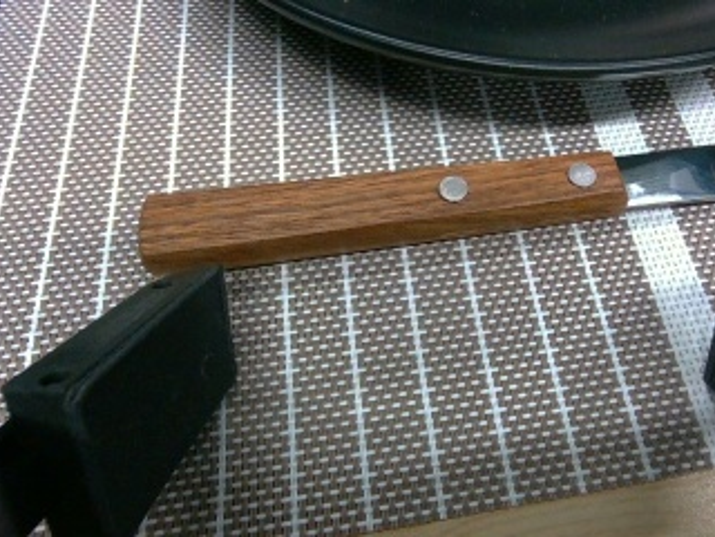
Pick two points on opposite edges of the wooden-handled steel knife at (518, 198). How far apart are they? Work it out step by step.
Actual size ≈ 1.3 cm
Endpoints: (515, 163), (522, 227)
Size in the image = √((522 - 515)² + (227 - 163)²) = 64 px
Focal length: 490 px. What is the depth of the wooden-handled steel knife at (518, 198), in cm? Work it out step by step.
Depth = focal length × actual size / size in the image = 490 × 1.3 / 64 = 10.0 cm
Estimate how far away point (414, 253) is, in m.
0.105
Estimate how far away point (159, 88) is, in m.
0.124
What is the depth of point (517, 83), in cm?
12.4
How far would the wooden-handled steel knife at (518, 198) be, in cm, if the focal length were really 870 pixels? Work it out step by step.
Depth = focal length × actual size / size in the image = 870 × 1.3 / 64 = 17.7 cm
